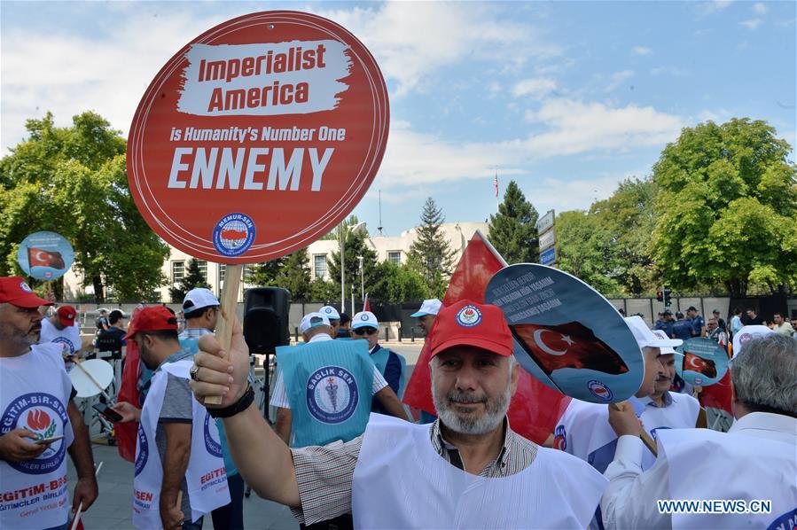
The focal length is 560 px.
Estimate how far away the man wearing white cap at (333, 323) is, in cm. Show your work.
Edges: (322, 307), (337, 336)
Real span ≈ 40.0 cm
Apparent span = √((337 − 322)² + (336 − 307)²) = 33 px
Depth = focal length × real span ÷ apparent span = 560 × 40.0 ÷ 33 = 678.8 cm
